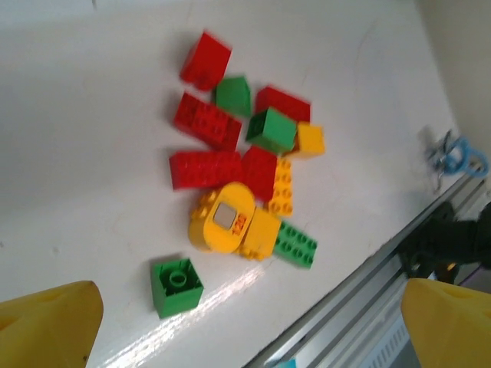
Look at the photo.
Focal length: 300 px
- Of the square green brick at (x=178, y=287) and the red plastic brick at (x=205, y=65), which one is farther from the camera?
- the red plastic brick
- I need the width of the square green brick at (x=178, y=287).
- roughly 37 millimeters
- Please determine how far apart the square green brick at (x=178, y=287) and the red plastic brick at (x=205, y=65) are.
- roughly 190 millimeters
